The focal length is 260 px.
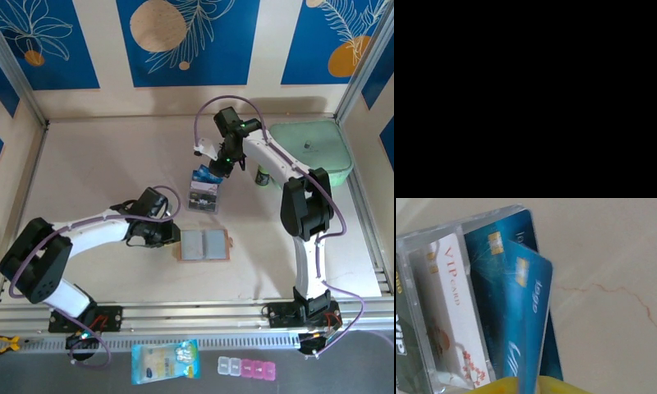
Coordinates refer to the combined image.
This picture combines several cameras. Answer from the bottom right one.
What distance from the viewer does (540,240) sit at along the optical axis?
0.19 m

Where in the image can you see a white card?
[449,309]

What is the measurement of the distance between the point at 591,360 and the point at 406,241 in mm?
147

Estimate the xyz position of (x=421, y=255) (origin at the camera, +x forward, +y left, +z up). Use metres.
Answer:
(0.141, 0.056, 0.022)

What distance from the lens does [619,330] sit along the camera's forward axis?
19.5 cm

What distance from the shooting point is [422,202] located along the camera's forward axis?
0.597 ft

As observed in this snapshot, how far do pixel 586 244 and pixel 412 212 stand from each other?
12.4 cm

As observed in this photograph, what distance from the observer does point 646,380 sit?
0.20 metres

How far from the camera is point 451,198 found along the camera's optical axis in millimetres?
183

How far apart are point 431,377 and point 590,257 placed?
5.13 inches

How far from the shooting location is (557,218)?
0.613 feet

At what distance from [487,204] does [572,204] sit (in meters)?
0.06

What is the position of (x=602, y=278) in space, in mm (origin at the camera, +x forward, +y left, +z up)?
(192, -56, 13)

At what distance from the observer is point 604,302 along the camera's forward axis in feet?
0.63

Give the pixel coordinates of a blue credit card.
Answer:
(523,329)

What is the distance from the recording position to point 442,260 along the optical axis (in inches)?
5.33
